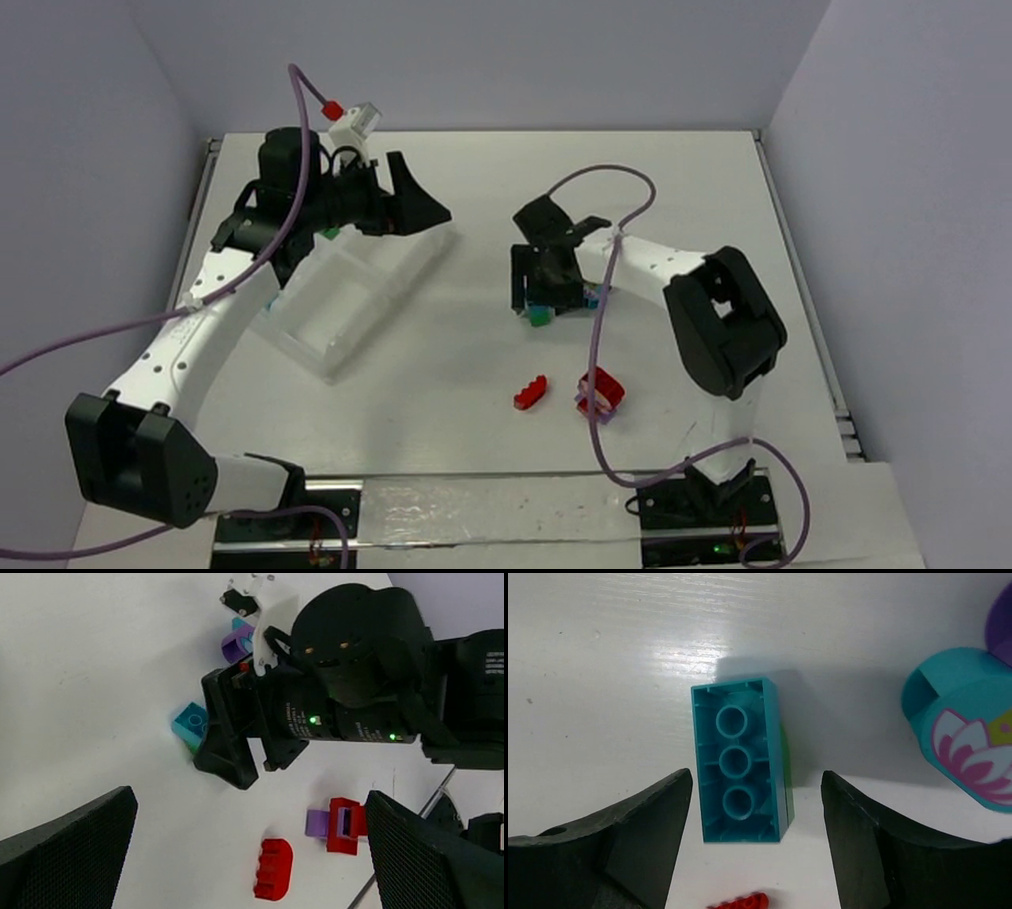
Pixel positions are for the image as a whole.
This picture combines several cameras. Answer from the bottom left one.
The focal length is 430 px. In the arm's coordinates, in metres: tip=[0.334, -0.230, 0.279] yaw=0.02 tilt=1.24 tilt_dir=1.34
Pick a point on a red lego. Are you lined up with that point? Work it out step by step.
Red lego: pixel (275, 869)
Where the gripper would land if lowered vertically: (71, 834)
Offset right in the image ~ 0.197 m
Offset up in the image ~ -0.027 m
Image right, in the arm's axes = (cos(yaw), sin(yaw)) = (cos(0.02), sin(0.02)) = (1.000, 0.020)
Image up, in the arm's axes = (-sin(yaw), cos(yaw)) = (-0.020, 1.000)
Move = offset right * image right + offset up * image up = 0.197 * (1.000, 0.020) + (-0.027) * (-0.020, 1.000) = (0.198, -0.023) m
New position = tip + move = (0.334, -0.230) + (0.198, -0.023) = (0.532, -0.253) m
Distance to move = sqrt(0.198**2 + (-0.023)**2) = 0.199 m
Lined up (within 0.02 m)? 0.199 >= 0.02, so no
